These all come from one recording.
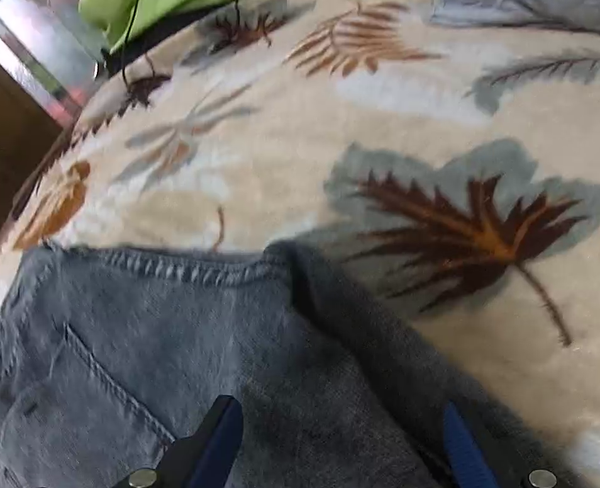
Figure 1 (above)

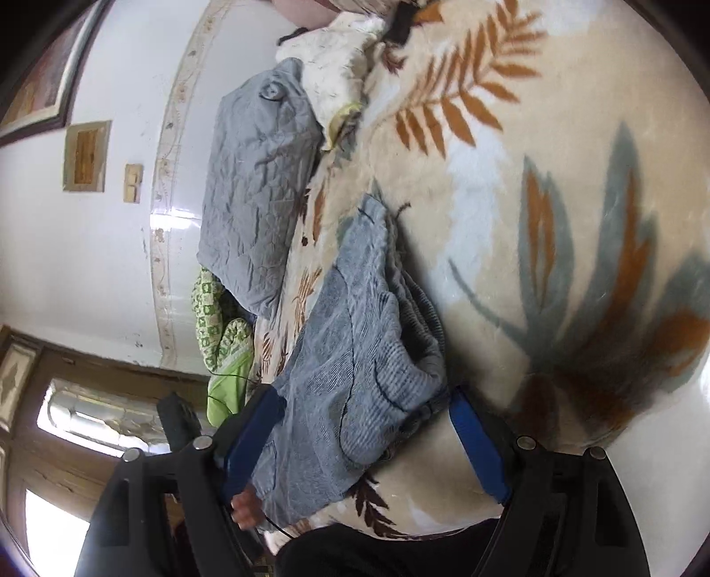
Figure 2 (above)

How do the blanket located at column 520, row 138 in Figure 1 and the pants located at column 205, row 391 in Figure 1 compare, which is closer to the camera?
the pants
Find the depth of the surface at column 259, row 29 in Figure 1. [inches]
16.3 in
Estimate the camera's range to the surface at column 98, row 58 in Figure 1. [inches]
32.5 in
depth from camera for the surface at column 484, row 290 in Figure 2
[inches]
4.4 in
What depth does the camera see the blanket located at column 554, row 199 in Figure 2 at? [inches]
3.1 in
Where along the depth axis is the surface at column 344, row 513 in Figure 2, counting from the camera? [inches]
8.3 in
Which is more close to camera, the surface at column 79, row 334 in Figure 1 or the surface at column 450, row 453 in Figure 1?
the surface at column 450, row 453 in Figure 1
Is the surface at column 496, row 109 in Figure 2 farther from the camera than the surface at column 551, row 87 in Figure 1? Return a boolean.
false
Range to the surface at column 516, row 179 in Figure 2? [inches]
3.8 in
